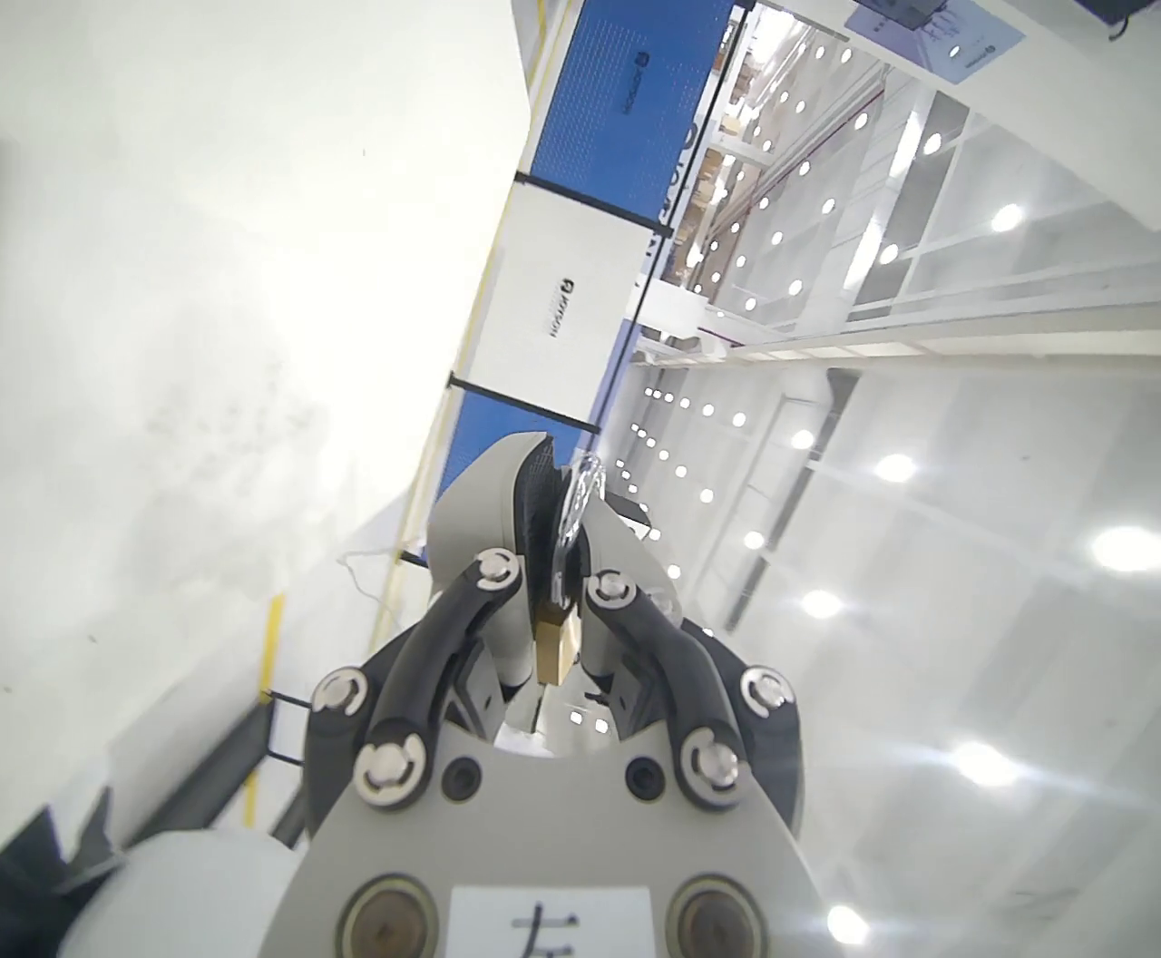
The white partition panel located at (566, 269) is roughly 34.0 inches across.
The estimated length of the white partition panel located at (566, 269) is 50.1 inches.
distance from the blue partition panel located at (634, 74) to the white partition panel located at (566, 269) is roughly 45.4 inches
